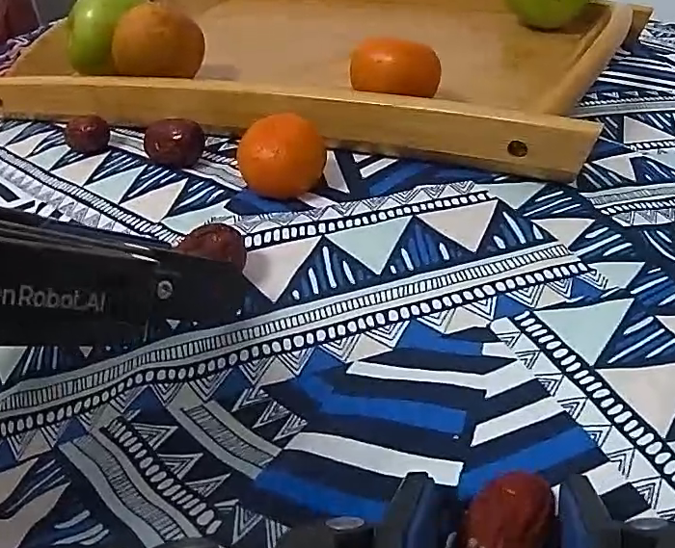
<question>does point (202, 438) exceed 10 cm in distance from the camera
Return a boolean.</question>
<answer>true</answer>
